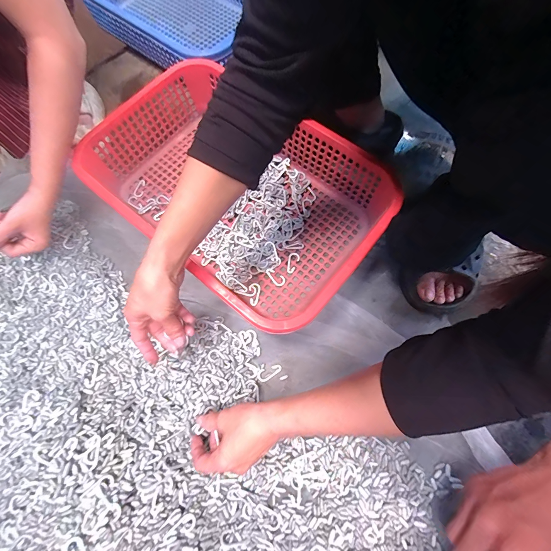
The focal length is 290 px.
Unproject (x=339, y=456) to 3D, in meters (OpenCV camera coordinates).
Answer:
(0.085, 0.242, 0.394)

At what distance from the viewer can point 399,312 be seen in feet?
1.522

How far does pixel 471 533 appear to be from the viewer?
26.0 centimetres

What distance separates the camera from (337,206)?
0.522m

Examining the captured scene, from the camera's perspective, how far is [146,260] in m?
0.305

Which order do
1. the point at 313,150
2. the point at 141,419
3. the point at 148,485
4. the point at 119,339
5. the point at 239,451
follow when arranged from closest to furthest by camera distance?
the point at 239,451 < the point at 148,485 < the point at 141,419 < the point at 119,339 < the point at 313,150

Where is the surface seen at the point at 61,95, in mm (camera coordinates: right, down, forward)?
(-286, -241, 394)

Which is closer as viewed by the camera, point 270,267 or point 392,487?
point 392,487

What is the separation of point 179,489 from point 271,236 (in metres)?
0.373

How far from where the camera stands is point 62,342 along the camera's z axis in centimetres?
43.4

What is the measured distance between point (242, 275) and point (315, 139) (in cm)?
24.9

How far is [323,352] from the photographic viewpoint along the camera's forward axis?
0.440m

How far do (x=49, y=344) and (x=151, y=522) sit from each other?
282mm

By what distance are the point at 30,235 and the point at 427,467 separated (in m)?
0.636

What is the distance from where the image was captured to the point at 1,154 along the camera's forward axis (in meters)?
0.541

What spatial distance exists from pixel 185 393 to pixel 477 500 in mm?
334

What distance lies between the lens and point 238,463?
31.5 centimetres

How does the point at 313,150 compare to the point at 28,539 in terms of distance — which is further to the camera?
the point at 313,150

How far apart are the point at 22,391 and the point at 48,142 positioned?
13.79 inches

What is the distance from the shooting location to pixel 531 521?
241 mm

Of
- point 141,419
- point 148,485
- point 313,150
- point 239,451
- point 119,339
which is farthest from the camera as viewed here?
point 313,150

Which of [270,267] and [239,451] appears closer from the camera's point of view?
[239,451]

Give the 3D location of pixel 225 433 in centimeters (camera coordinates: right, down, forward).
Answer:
(-5.4, 17.2, 32.0)
